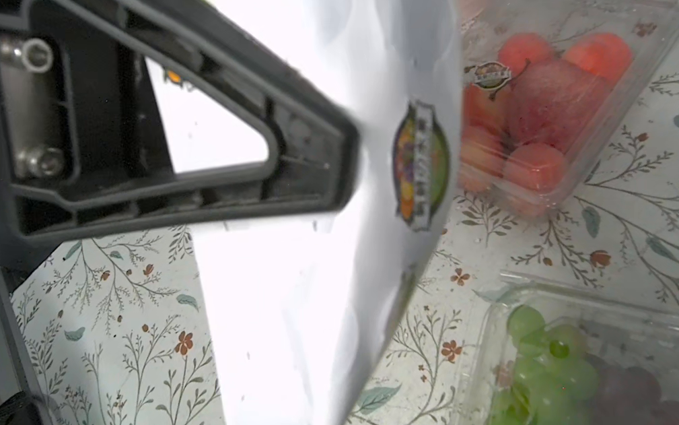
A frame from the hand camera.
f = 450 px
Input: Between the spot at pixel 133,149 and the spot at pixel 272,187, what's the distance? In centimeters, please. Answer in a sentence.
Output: The spot at pixel 272,187 lies at a distance from the spot at pixel 133,149 of about 4 centimeters.
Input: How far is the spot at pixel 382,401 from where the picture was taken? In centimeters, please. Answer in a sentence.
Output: In this image, the depth of the spot at pixel 382,401 is roughly 30 centimeters.
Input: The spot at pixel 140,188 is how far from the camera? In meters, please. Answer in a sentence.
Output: The distance from the camera to the spot at pixel 140,188 is 0.09 meters.
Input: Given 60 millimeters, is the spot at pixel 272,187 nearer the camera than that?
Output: no
